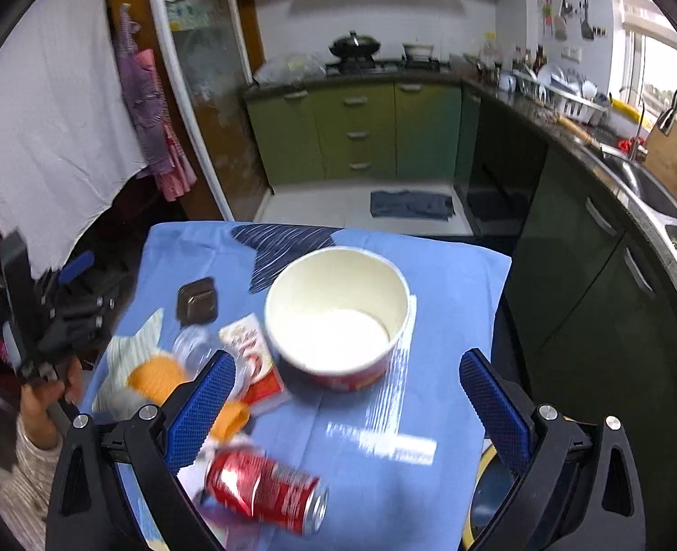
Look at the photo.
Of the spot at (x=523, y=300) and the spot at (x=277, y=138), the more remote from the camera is the spot at (x=277, y=138).
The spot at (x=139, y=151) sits 0.912 metres from the camera.
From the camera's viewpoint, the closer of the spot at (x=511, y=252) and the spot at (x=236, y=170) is the spot at (x=511, y=252).
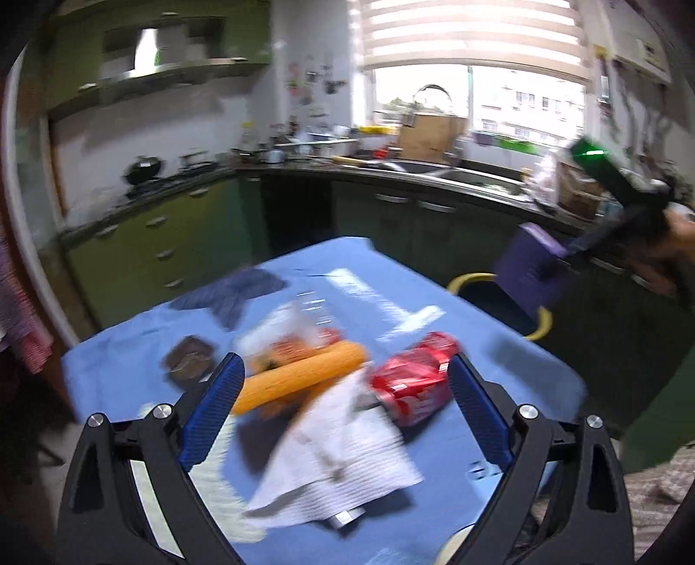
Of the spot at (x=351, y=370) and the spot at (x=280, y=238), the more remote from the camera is the spot at (x=280, y=238).
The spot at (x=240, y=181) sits 1.598 metres from the camera.
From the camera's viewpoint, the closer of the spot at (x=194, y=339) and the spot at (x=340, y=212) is the spot at (x=194, y=339).
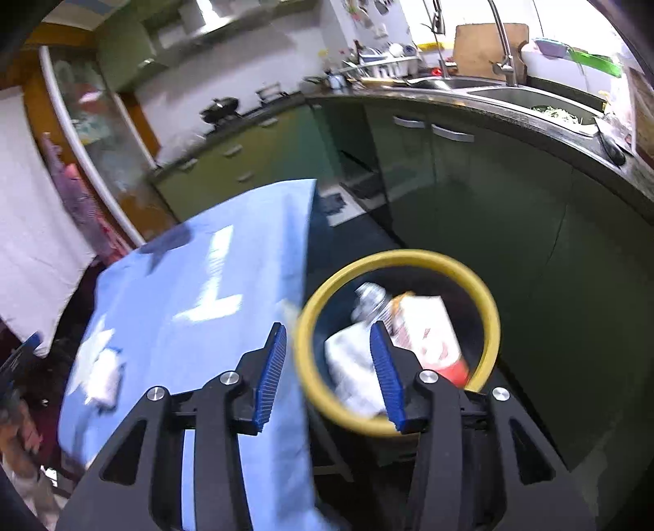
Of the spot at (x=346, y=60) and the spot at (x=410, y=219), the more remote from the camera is the spot at (x=346, y=60).
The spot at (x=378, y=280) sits 0.349 metres from the camera.
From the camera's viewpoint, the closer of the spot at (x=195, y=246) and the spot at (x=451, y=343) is the spot at (x=451, y=343).
